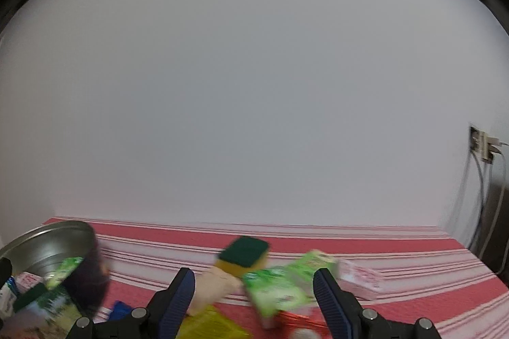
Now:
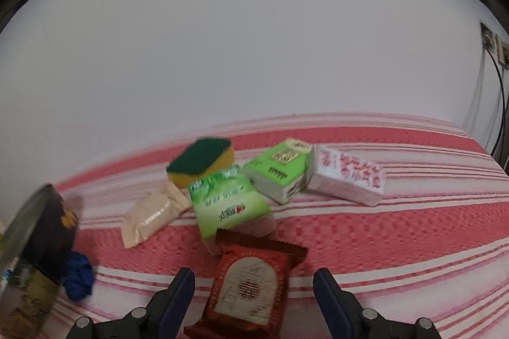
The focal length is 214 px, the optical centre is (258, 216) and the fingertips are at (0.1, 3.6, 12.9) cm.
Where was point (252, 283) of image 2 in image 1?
out of view
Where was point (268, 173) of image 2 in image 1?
[304, 274]
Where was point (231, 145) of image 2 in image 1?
[269, 247]
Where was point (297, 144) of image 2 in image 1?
[321, 255]
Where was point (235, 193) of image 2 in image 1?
[284, 287]
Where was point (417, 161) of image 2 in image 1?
[406, 265]
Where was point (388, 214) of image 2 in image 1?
[382, 305]
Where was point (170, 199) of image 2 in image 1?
[222, 282]
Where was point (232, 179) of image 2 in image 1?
[279, 276]
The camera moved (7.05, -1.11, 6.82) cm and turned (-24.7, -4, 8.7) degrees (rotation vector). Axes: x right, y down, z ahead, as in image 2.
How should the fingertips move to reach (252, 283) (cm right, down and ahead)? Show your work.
In image 1: out of view, so can't triangulate
Depth ≈ 12.3 cm
Right of the camera ≈ -0.3 cm
Down from the camera ≈ 4.0 cm
From the fingertips = (right, down, depth) − fingertips = (-0.3, 4.0, 12.3) − (0.1, 3.6, 12.9) = (-0.4, 0.4, -0.6) cm
Between the fingers? yes
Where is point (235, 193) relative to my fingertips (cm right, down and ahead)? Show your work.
In image 1: (284, 287)
Lens distortion: small
Corrected for the turn = (284, 287) rotated by (24.7, 4, -8.7) degrees = (301, 187)
Parallax in x = 301 − 235 = 66 px
Pixels from centre = 301 − 258 = 43 px
Depth = (focal length × move right − pixels from centre × move ahead) / parallax = (214 × 7.05 − 43 × 6.82) / 66 = (1508.7 − 293.26) / 66 = 1215.44 / 66 = 18.4 cm
Right of the camera = (x − centre x) × depth / focal length = (235 − 258) × 18.4 / 214 = -2.0 cm
Down from the camera = (y − centre y) × depth / focal length = (193 − 216) × 18.4 / 214 = -2.0 cm
From the fingertips = (right, down, depth) − fingertips = (-2.0, -2.0, 18.4) − (0.1, 3.6, 12.9) = (-2.1, -5.6, 5.5) cm
Between the fingers? no
